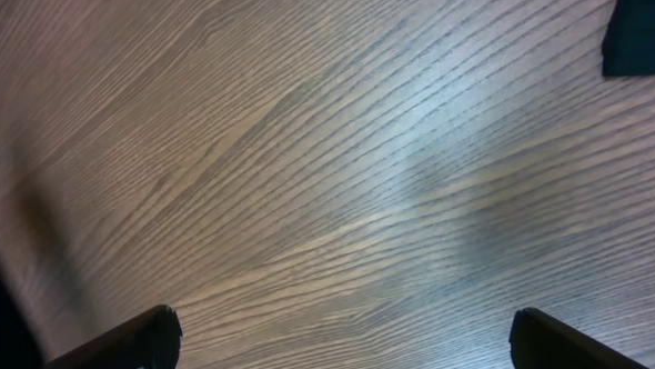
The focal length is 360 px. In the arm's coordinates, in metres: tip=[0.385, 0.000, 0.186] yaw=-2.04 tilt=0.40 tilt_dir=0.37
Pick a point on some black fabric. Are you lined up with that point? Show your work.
Black fabric: at (652, 46)
Where the gripper would land: (422, 200)
Error right in the picture: about 0.134 m
Error up in the picture: about 0.103 m
Picture right, in the arm's axes = (cos(yaw), sin(yaw)) = (cos(-2.04), sin(-2.04)) = (-0.452, -0.892)
Picture up, in the arm's axes = (-sin(yaw), cos(yaw)) = (0.892, -0.452)
Move = error right * picture right + error up * picture up = 0.134 * (-0.452, -0.892) + 0.103 * (0.892, -0.452) = (0.031, -0.166) m
Goal = tip + move = (0.385, 0.000) + (0.031, -0.166) = (0.416, -0.166) m
Length of the move = sqrt(0.031^2 + (-0.166)^2) = 0.169 m
Lined up (within 0.02 m)? 0.169 >= 0.02, so no
